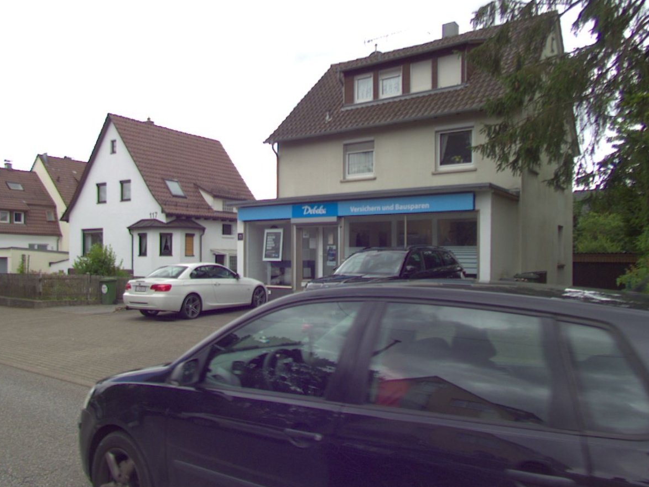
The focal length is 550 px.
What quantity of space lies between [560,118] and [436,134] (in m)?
5.70

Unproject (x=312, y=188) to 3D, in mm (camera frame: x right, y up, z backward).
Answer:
(-454, 1877, -19729)

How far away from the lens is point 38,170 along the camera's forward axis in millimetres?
50899

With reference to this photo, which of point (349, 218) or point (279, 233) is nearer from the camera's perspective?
point (349, 218)

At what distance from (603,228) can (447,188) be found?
97.3 ft

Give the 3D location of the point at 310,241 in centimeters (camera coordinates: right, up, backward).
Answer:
(-45, 6, -1738)

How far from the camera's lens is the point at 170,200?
95.2ft

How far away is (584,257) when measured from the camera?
2823 cm

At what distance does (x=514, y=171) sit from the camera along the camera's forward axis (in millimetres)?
13967

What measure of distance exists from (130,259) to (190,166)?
6.92 metres

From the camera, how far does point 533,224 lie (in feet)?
56.4

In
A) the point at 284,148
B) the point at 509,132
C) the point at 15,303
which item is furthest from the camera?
the point at 284,148

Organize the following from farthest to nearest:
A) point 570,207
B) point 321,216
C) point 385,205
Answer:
point 570,207 → point 321,216 → point 385,205

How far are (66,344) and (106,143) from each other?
22908 millimetres

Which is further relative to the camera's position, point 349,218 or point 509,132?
point 349,218

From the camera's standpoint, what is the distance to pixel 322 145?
19572 millimetres

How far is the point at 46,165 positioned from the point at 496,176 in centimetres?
4708

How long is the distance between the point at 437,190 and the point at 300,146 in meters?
7.06

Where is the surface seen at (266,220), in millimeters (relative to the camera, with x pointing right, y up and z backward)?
(-1891, 714, -17680)

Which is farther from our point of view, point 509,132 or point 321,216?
point 321,216

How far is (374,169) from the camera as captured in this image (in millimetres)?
18495

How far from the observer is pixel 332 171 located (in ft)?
63.5

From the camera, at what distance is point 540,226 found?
1804cm
